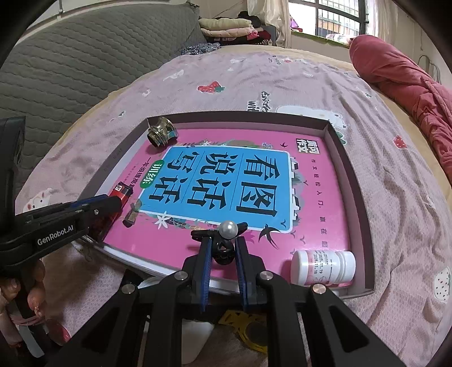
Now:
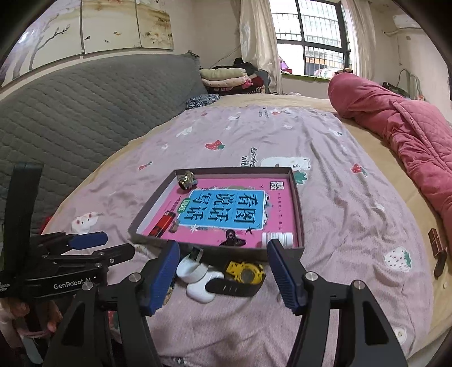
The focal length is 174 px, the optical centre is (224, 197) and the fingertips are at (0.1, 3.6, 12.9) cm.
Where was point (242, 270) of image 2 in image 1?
[249, 322]
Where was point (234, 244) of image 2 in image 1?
[237, 265]
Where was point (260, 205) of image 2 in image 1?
[284, 180]
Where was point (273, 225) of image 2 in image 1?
[310, 223]
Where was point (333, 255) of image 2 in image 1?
[391, 280]
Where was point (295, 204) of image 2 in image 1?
[345, 182]
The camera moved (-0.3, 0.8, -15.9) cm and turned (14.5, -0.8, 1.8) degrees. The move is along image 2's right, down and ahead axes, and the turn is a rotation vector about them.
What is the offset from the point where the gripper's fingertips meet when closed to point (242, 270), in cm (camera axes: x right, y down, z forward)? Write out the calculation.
Same point in image 1: (249, 322)
Lens distortion: too large to triangulate
Depth ≈ 23.5 cm
Right of the camera ≈ 2.6 cm
Down from the camera ≈ 10.5 cm
Offset = (right, down, depth) − fingertips = (2.6, 10.5, 23.5) − (0.1, 3.6, 12.9) = (2.5, 6.9, 10.6) cm
Would closing now pinch that exact spot? no
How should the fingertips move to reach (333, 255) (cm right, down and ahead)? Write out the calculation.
Same point in image 1: (391, 280)
Lens distortion: too large to triangulate
Depth ≈ 22.7 cm
Right of the camera ≈ 17.5 cm
Down from the camera ≈ 9.3 cm
Offset = (right, down, depth) − fingertips = (17.5, 9.3, 22.7) − (0.1, 3.6, 12.9) = (17.4, 5.7, 9.8) cm
Would closing now pinch that exact spot? no
